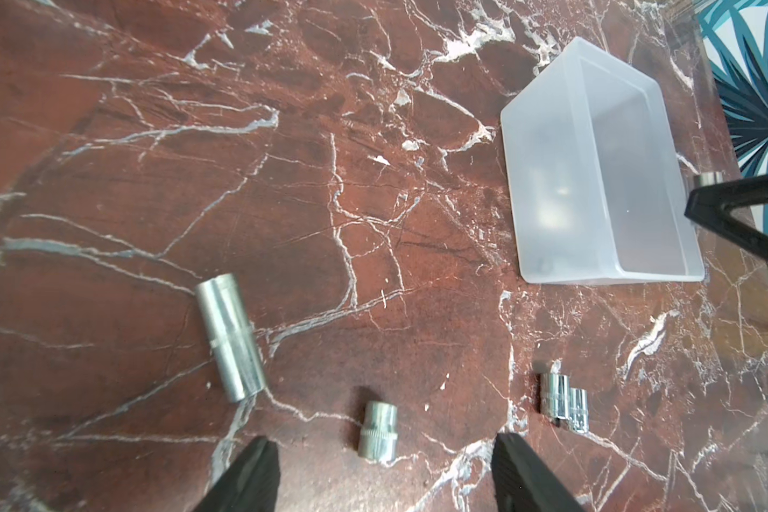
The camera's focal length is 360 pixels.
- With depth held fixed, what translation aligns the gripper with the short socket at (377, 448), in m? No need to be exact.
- 0.00 m to the left, then 0.07 m down
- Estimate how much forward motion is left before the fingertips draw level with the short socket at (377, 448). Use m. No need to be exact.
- Approximately 0.05 m
